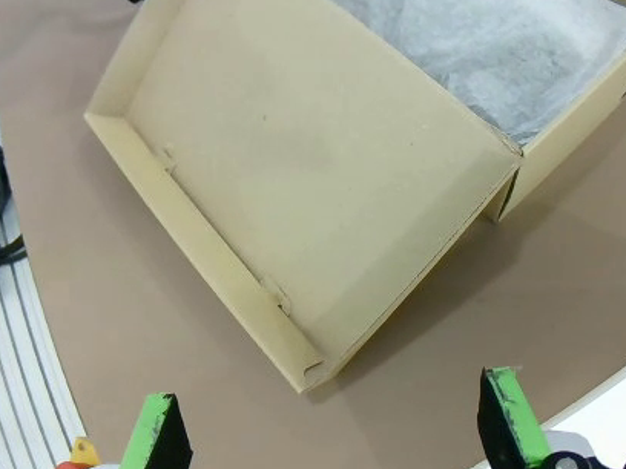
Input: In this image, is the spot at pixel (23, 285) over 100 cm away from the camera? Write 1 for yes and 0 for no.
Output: 0
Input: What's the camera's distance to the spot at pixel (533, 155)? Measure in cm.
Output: 34.1 cm
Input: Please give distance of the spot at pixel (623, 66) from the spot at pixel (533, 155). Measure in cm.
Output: 10.7 cm
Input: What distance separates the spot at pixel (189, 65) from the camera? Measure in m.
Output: 0.474 m
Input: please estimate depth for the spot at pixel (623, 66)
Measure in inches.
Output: 13.6 in
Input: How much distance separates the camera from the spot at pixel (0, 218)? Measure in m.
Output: 0.696 m
